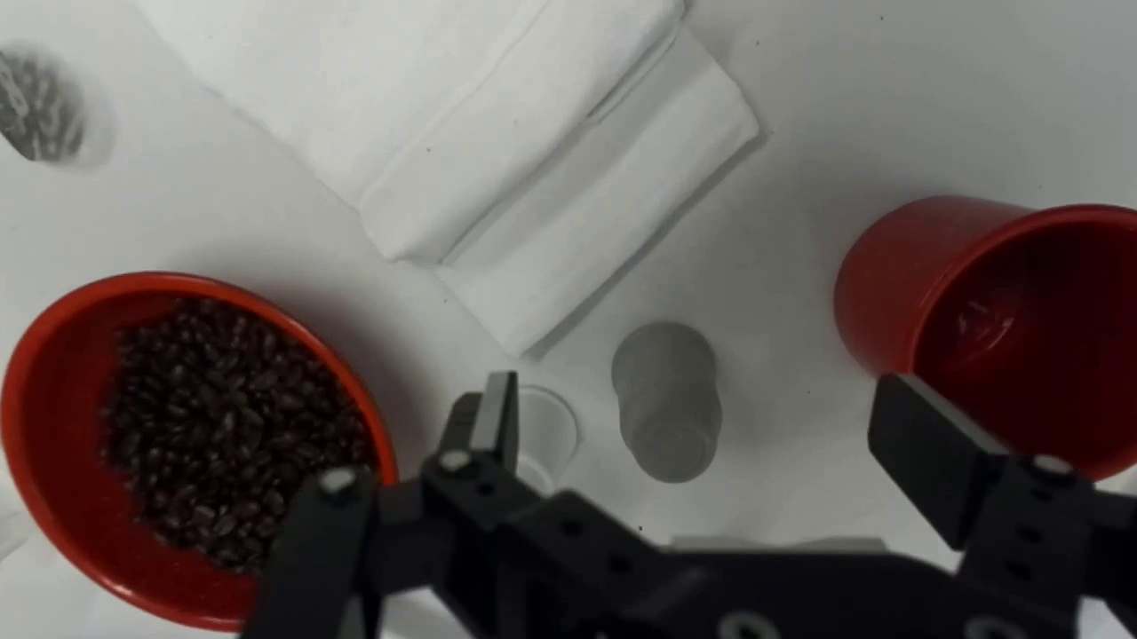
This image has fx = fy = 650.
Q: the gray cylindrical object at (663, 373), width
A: A grasp on the gray cylindrical object at (663, 373) requires a jaw opening of about 37 millimeters.
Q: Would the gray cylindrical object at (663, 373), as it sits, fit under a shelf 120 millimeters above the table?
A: Yes
